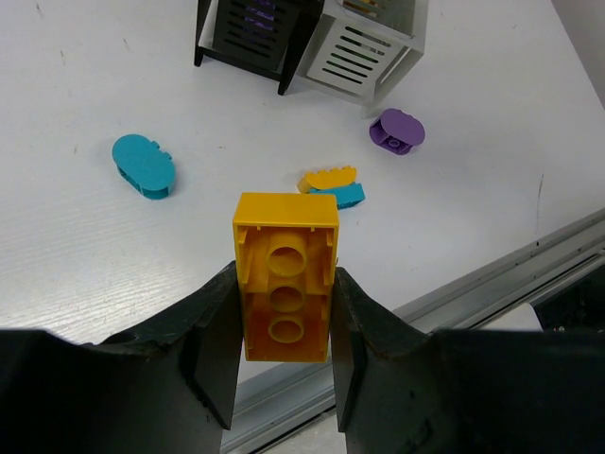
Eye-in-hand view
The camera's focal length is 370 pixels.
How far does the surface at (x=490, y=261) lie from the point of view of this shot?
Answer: About 49.4 cm.
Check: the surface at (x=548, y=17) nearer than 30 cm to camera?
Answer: No
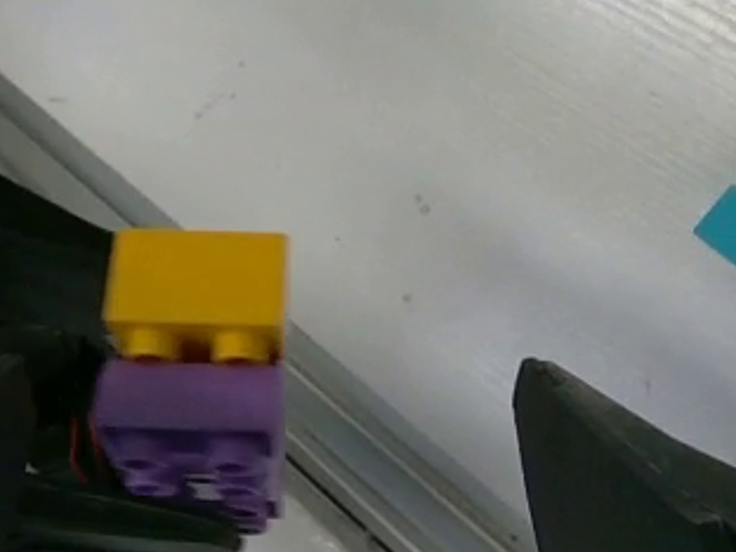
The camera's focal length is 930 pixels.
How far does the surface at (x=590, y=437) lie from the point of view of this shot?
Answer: About 11.1 cm.
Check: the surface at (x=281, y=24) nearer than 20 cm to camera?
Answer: No
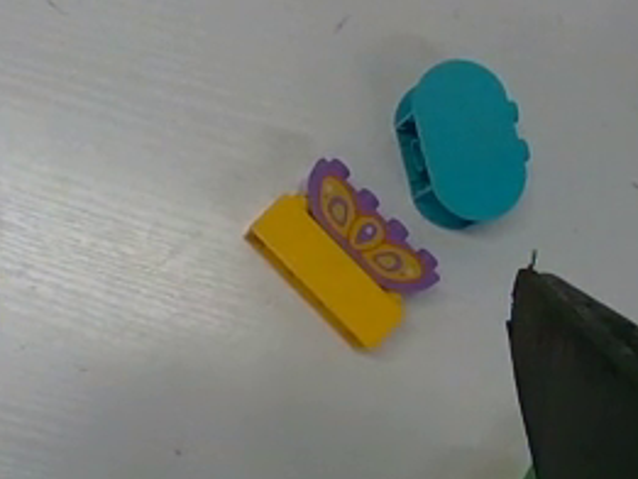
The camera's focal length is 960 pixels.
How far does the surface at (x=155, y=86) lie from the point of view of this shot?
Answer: About 38.1 cm.
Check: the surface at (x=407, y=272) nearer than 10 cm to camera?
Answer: No
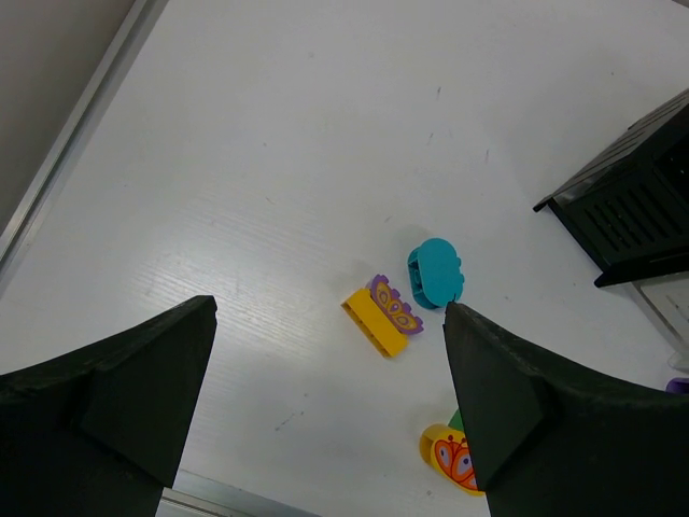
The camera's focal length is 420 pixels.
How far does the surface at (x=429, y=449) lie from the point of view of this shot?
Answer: About 36.5 cm.
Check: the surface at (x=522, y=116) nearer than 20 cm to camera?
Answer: No
